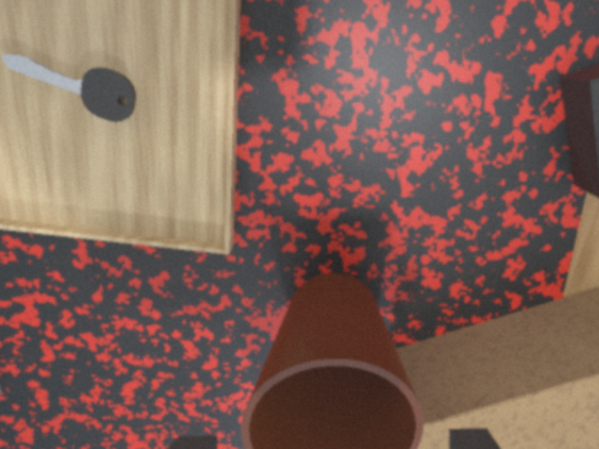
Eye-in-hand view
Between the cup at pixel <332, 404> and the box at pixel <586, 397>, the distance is 123 mm.
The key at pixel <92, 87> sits 217 mm from the camera.
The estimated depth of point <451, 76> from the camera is 208 mm.
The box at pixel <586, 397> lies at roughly 188 mm from the camera.
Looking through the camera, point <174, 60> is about 214 mm away.
